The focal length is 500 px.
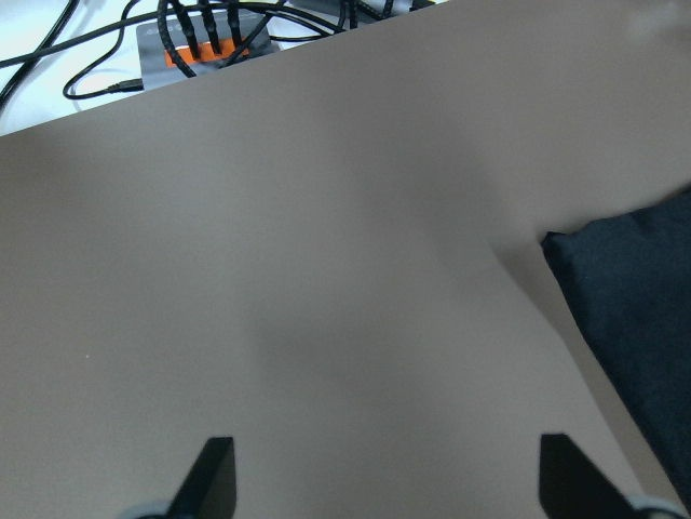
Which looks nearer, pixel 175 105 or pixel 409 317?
pixel 409 317

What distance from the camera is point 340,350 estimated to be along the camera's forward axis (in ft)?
0.930

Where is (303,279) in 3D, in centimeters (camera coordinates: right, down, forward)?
(-2.5, 1.0, 29.7)

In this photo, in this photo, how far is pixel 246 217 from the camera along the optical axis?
30.8cm

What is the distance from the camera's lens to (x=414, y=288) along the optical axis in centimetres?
30.0

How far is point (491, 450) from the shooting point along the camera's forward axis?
0.882ft

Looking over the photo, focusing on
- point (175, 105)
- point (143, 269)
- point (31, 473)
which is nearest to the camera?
point (31, 473)

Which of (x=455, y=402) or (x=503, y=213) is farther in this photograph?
(x=503, y=213)

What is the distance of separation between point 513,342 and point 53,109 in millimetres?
381

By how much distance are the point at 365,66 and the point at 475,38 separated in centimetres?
8.3

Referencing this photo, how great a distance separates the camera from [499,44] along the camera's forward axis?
356 millimetres

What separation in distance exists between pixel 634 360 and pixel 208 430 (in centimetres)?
24.1

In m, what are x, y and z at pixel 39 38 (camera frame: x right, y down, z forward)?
(-0.251, -0.183, 0.408)

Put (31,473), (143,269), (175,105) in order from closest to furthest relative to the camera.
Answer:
1. (31,473)
2. (143,269)
3. (175,105)

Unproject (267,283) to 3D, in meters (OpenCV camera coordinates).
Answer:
(-0.046, 0.013, 0.295)

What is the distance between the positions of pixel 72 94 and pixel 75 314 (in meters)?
0.207

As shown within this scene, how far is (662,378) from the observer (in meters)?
0.284

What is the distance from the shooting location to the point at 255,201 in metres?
0.312

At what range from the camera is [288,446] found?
263mm

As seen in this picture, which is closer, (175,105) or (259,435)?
(259,435)

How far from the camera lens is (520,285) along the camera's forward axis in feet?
1.001

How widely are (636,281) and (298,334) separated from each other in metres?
0.206

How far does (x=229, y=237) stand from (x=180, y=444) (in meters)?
0.119
